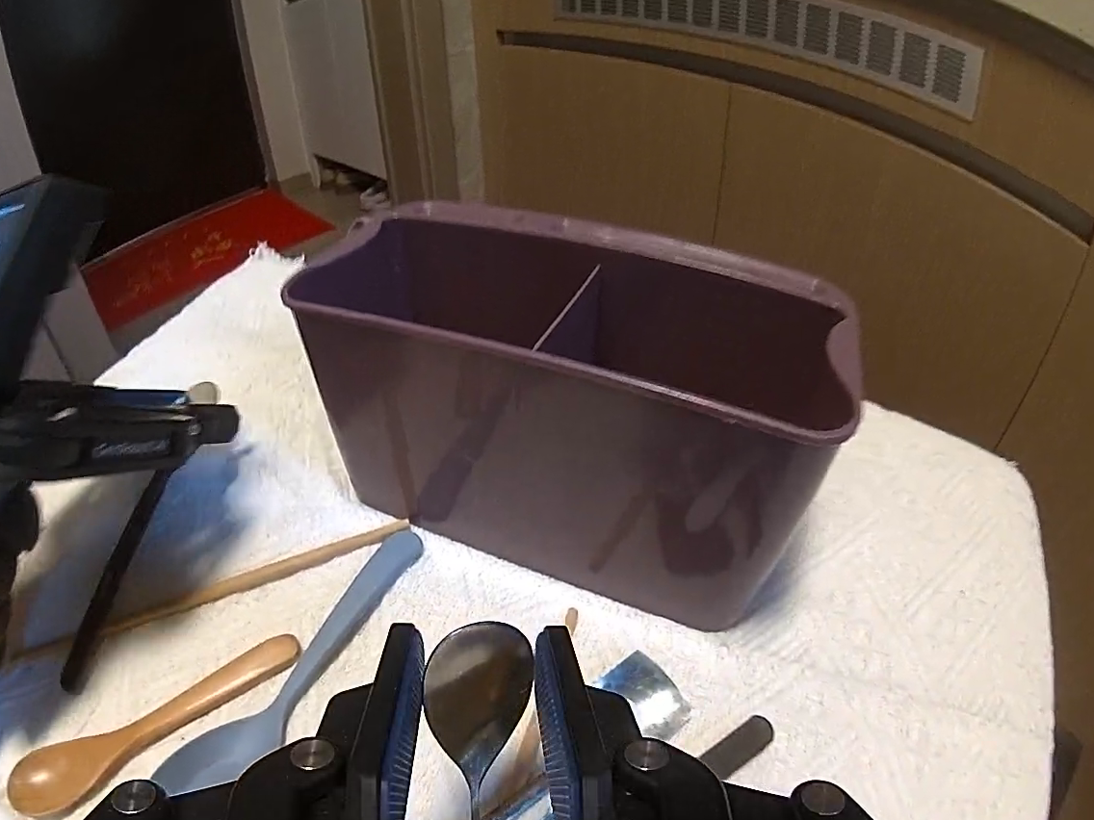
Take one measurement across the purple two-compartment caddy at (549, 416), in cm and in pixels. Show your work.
Actual span ≈ 13.4 cm
Opposite edges: (501, 558), (615, 228)
Apparent span = sqrt((615 - 501)^2 + (558 - 228)^2) = 349 px
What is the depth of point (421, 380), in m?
0.180
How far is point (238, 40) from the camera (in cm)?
159.6
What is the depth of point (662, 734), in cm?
17.9
